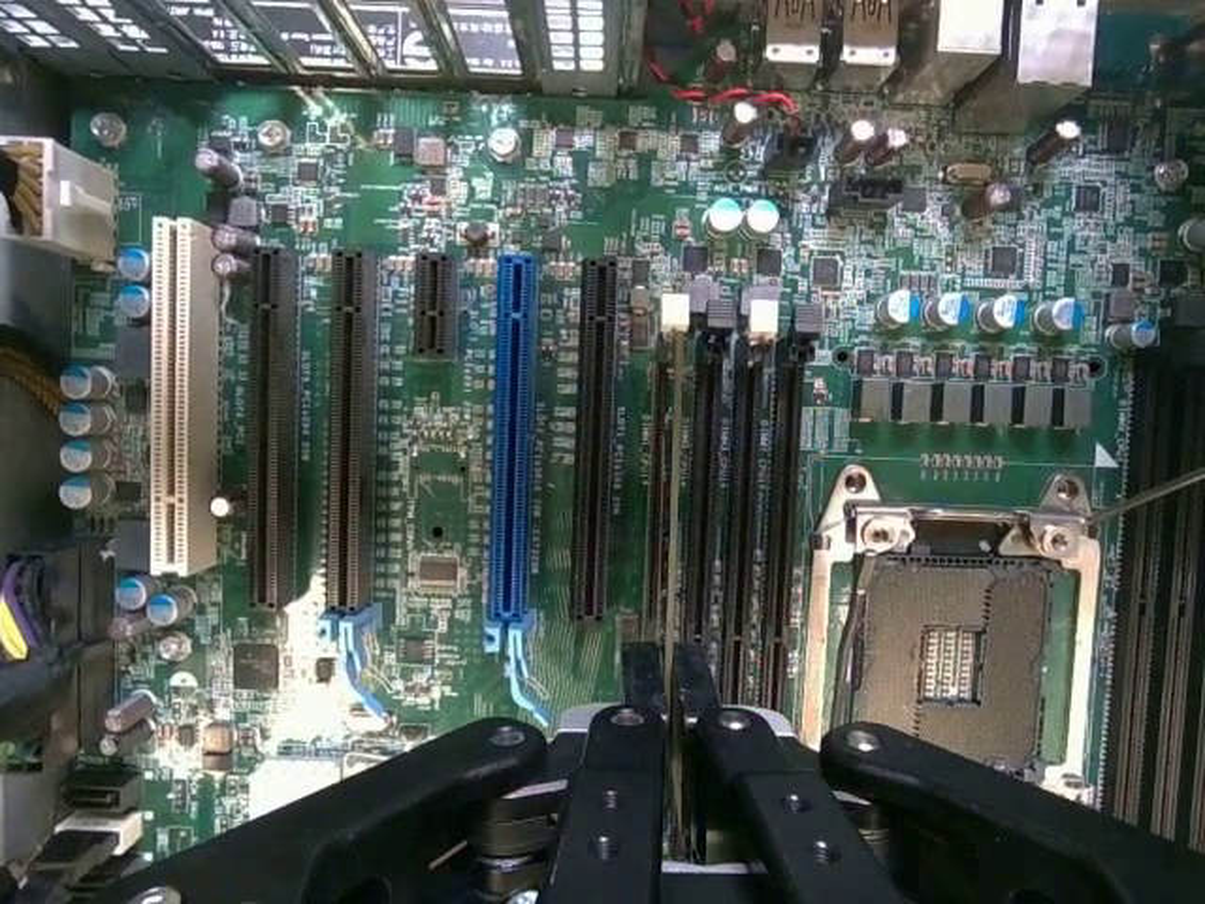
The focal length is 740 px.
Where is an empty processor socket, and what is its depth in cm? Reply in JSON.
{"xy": [951, 660], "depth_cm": 19.3}
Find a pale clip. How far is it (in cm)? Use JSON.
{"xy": [676, 313], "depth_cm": 17.0}
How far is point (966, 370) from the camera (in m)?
0.189
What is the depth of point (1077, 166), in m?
0.187
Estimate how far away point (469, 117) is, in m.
0.185
